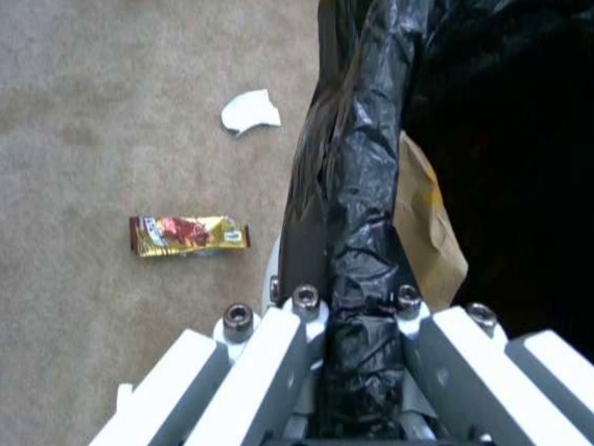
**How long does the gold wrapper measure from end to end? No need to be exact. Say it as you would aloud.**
twenty centimetres

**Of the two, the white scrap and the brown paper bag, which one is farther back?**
the white scrap

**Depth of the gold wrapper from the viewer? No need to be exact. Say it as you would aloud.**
fifty-eight centimetres

